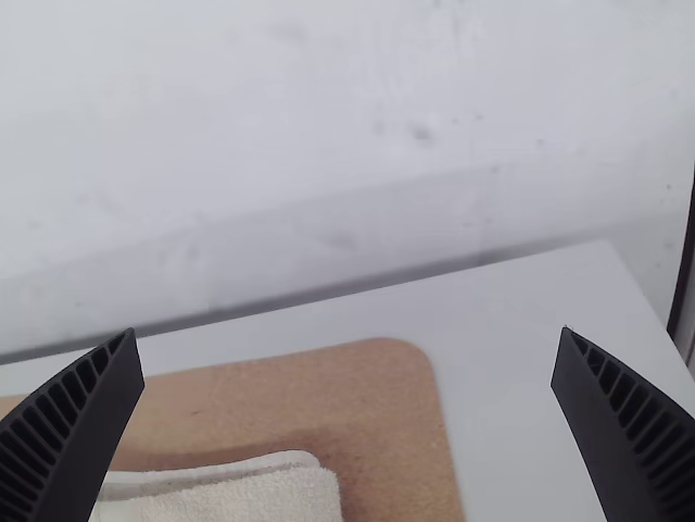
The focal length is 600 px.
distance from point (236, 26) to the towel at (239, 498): 485 millimeters
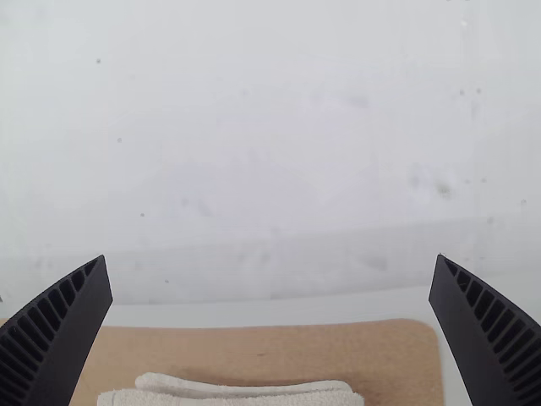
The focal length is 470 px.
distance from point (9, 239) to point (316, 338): 854 millimeters
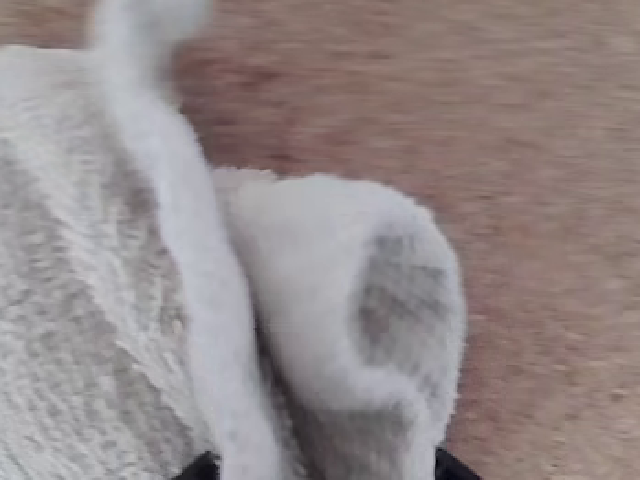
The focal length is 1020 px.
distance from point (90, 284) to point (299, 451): 34 millimeters
